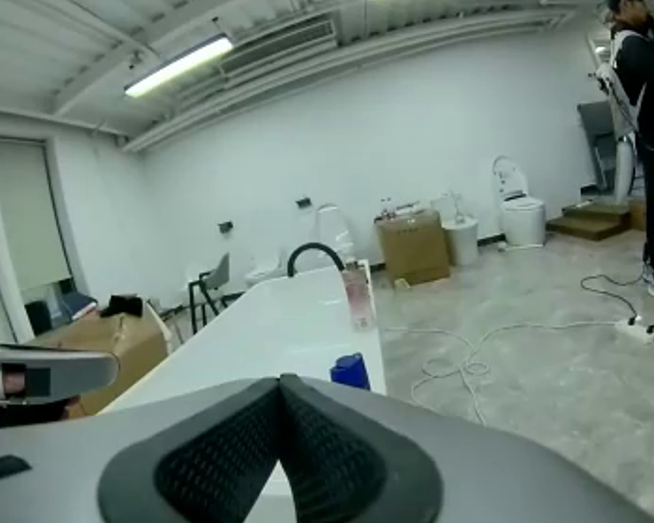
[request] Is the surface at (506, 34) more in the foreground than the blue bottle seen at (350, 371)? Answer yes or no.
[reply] no
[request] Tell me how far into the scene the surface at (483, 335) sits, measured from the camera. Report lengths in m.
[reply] 1.564 meters
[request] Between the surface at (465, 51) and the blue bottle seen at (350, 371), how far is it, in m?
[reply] 3.973 meters
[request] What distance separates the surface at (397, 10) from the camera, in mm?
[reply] 2466 millimeters
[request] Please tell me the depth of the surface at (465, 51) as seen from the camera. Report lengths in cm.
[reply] 281.5 centimeters
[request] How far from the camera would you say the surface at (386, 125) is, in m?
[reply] 3.090 meters
